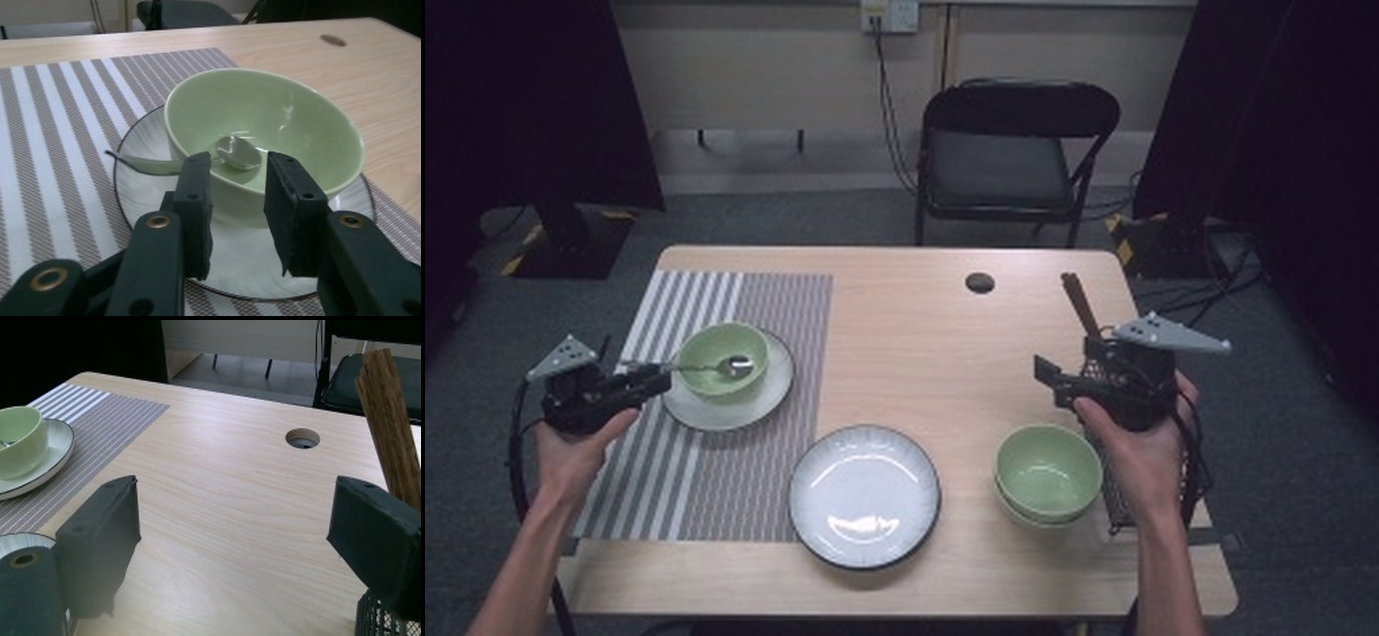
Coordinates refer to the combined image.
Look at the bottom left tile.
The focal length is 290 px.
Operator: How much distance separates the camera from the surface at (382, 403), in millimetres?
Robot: 141
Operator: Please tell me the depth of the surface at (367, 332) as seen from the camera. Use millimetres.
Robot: 768
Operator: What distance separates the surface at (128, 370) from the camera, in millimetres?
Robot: 1644
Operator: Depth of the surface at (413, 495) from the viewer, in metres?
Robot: 0.136
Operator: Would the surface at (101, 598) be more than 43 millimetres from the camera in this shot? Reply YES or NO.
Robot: YES
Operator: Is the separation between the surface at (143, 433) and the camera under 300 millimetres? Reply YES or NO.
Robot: NO
